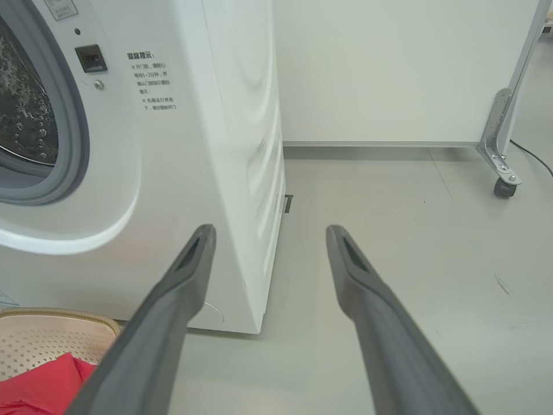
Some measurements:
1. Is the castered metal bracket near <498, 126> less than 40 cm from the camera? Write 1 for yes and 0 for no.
0
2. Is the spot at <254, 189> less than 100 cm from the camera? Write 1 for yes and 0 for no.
1
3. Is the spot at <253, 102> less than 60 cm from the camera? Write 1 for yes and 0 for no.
1
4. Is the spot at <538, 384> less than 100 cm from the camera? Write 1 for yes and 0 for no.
1
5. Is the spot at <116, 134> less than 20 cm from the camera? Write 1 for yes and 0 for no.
0
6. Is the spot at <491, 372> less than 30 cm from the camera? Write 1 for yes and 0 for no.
0
